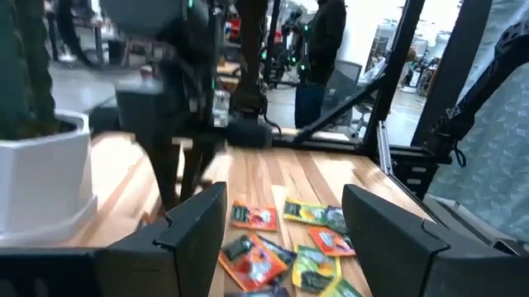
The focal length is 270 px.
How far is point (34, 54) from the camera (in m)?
0.293
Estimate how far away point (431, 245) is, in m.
0.061
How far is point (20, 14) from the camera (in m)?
0.271
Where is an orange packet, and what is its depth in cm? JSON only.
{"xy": [333, 244], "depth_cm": 40.8}
